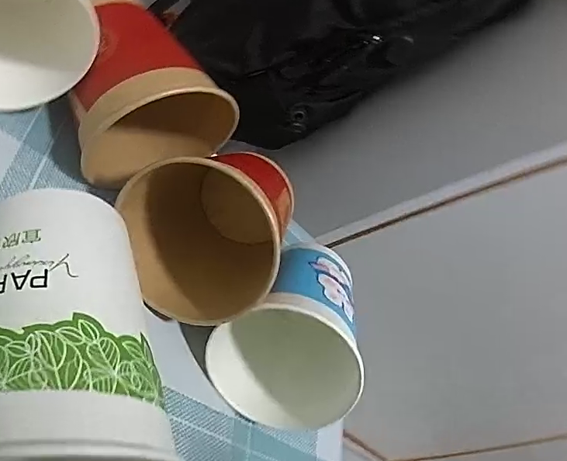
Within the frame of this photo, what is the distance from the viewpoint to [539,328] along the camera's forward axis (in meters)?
0.562

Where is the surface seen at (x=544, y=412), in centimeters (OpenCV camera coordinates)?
(51.3, 28.7, 76.5)

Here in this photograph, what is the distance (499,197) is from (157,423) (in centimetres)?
39.3

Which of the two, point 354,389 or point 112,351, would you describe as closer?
point 112,351

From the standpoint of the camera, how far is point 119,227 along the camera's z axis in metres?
0.143

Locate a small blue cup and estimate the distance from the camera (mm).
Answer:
(289, 354), 224 mm

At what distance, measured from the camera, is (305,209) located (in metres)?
0.508

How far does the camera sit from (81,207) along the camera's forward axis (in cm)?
13.3

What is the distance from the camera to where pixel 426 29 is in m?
0.440

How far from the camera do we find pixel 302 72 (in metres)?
0.486

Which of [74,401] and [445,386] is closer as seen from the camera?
[74,401]

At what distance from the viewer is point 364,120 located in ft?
1.750

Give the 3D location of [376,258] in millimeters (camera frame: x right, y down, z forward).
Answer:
(96, 25, 490)

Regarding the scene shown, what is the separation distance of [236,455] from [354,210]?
29.6 centimetres

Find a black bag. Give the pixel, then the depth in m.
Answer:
[355, 5], 0.429 m

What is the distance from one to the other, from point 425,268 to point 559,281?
0.560ft

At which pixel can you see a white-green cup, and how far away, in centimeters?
(10, 36), 16.9 centimeters

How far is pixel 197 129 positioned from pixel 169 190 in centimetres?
3.3

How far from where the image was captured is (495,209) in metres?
0.424

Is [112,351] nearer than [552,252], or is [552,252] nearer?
[112,351]
